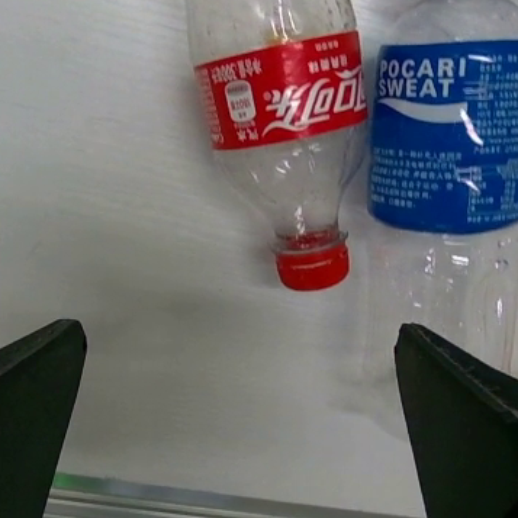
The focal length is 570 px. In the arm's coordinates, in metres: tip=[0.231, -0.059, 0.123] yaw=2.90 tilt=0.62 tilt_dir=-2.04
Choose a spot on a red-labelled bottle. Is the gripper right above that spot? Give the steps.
Red-labelled bottle: at (273, 39)
Spot straight below the gripper: (209, 238)
Error right in the image ≈ 0.019 m
Error up in the image ≈ 0.078 m
Image right, in the arm's axes = (cos(yaw), sin(yaw)) = (cos(2.90), sin(2.90)) = (-0.971, 0.239)
Image up, in the arm's axes = (-sin(yaw), cos(yaw)) = (-0.239, -0.971)
Move = error right * image right + error up * image up = 0.019 * (-0.971, 0.239) + 0.078 * (-0.239, -0.971) = (-0.037, -0.071) m
New position = tip + move = (0.231, -0.059) + (-0.037, -0.071) = (0.194, -0.130) m
Distance to move = sqrt((-0.037)^2 + (-0.071)^2) = 0.080 m
Lined up (within 0.02 m)? 0.080 >= 0.02, so no
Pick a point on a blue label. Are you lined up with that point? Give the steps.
Blue label: at (457, 105)
Spot straight below the gripper: (209, 238)
Error right in the image ≈ 0.083 m
Error up in the image ≈ 0.057 m
Image right, in the arm's axes = (cos(yaw), sin(yaw)) = (cos(2.90), sin(2.90)) = (-0.971, 0.239)
Image up, in the arm's axes = (-sin(yaw), cos(yaw)) = (-0.239, -0.971)
Move = error right * image right + error up * image up = 0.083 * (-0.971, 0.239) + 0.057 * (-0.239, -0.971) = (-0.094, -0.036) m
New position = tip + move = (0.231, -0.059) + (-0.094, -0.036) = (0.137, -0.095) m
Distance to move = sqrt((-0.094)^2 + (-0.036)^2) = 0.101 m
Lined up (within 0.02 m)? 0.101 >= 0.02, so no
